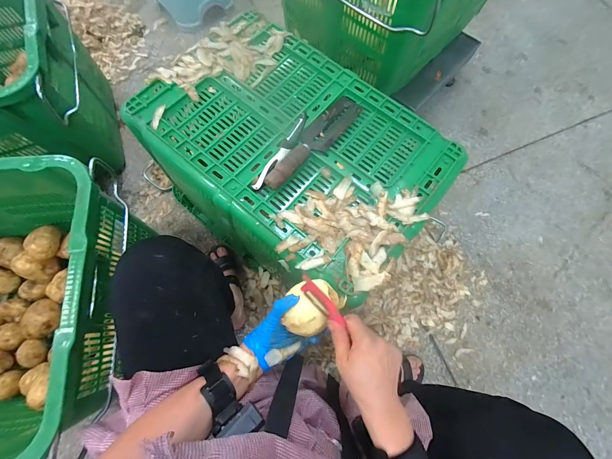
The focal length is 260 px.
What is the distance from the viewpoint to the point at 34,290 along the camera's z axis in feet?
2.175

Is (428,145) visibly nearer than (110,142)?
Yes

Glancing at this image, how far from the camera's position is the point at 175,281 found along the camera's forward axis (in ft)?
1.079

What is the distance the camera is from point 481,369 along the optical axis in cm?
71.4

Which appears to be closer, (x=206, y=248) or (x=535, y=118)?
(x=206, y=248)

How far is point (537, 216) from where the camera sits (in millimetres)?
837

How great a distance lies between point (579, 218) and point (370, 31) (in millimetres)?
868

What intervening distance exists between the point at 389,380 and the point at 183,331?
26.5 centimetres

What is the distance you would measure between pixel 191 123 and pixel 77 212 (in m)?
0.243

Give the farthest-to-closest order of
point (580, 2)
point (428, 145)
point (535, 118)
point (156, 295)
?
point (580, 2) > point (535, 118) > point (428, 145) > point (156, 295)

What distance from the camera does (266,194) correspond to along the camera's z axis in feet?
1.534

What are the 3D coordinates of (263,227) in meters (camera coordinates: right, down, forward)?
(-0.071, -0.003, 0.442)

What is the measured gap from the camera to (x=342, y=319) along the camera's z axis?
0.362 m

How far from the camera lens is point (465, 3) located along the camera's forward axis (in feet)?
2.117

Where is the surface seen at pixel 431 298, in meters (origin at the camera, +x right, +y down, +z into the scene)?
(0.359, 0.196, 0.753)

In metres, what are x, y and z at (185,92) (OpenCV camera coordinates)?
(-0.232, -0.263, 0.506)

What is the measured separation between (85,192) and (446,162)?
0.636 m

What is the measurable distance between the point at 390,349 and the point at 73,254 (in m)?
0.492

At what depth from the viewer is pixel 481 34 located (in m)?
0.981

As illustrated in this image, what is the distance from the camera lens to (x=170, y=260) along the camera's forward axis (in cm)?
33.1

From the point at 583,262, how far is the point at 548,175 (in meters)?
0.293

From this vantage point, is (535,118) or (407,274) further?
(535,118)

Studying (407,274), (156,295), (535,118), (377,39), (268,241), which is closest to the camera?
(156,295)
